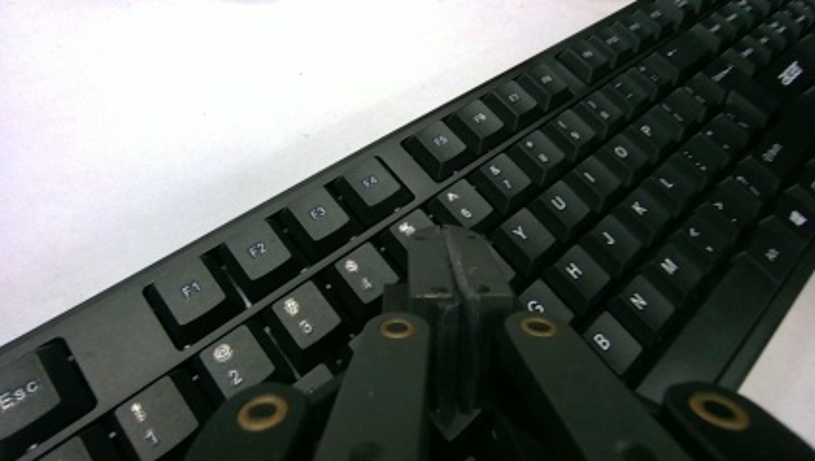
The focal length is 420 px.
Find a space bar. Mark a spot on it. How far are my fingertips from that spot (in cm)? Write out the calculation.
Where the fingertips would meet: pixel (443, 258), depth ≈ 11.4 cm
Space bar: pixel (696, 356), depth ≈ 11.9 cm
Ahead = object depth - fingertip depth = 11.9 - 11.4 = 0.5 cm
Right of the fingertips ≈ 7.4 cm
Down from the fingertips ≈ 2.9 cm
Distance = √(ahead² + right² + down²) = √(0.5² + 7.4² + 2.9²) = 8.0 cm
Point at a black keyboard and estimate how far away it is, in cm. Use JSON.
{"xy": [617, 158], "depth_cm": 14.8}
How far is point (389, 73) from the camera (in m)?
0.181
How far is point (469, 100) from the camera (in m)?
0.151
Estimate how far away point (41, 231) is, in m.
0.126
